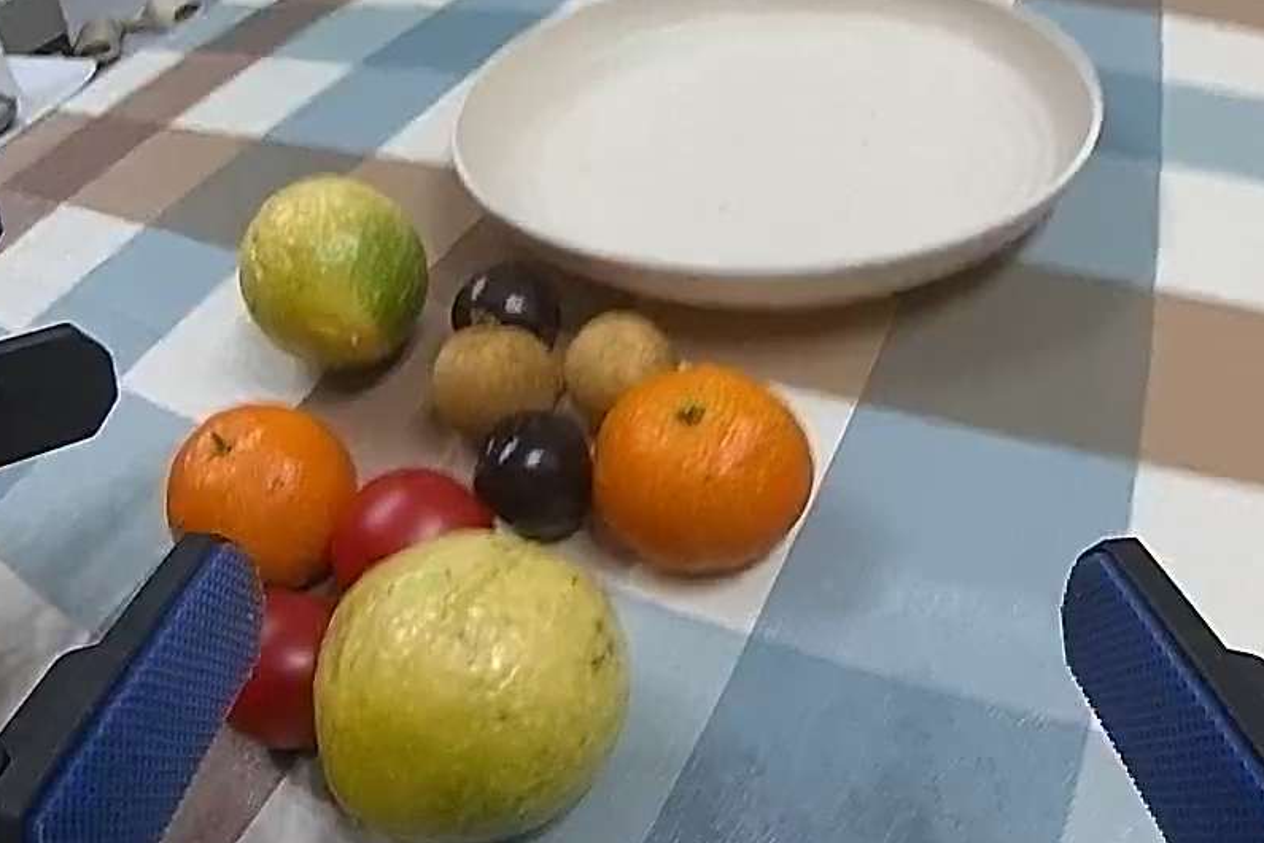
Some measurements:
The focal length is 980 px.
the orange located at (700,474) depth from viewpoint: 0.18 m
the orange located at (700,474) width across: 0.04 m
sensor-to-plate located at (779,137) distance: 0.33 m
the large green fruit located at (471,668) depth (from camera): 0.13 m
